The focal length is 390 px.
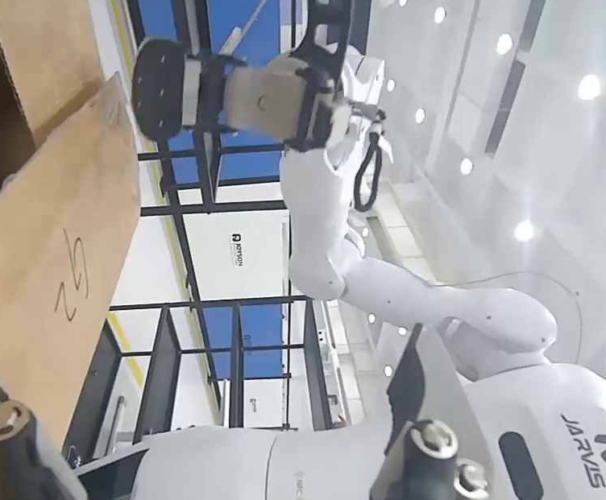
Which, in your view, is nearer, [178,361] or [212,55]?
[212,55]

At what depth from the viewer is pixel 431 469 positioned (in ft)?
0.236

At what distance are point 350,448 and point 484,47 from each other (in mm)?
5444

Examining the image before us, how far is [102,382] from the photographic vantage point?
5.428 ft

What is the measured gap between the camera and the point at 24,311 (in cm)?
13.1

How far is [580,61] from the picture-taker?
420.0 cm

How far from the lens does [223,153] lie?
4.216 ft

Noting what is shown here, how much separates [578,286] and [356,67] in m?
4.702

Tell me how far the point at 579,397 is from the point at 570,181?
4630 millimetres

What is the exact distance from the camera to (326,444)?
48.2 centimetres

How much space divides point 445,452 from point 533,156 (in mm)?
5273

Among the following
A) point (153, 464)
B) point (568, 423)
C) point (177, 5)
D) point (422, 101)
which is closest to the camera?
point (568, 423)

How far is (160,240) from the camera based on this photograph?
10.121 feet

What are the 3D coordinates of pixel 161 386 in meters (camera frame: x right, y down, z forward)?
(-0.584, 0.565, 1.494)

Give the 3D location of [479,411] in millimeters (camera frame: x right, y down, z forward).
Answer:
(195, 178, 441)

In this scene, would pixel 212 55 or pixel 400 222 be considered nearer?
pixel 212 55

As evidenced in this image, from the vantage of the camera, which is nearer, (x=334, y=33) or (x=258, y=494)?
(x=334, y=33)

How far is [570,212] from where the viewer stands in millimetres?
4363

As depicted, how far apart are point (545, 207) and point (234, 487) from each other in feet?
16.176

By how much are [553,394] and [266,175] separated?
10.487 ft

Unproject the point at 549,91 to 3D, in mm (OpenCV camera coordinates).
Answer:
(2425, -1559, 4480)

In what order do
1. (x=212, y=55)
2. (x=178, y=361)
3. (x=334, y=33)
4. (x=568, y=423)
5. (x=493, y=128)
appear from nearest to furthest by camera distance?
(x=212, y=55), (x=334, y=33), (x=568, y=423), (x=178, y=361), (x=493, y=128)

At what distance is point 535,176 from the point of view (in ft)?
15.252
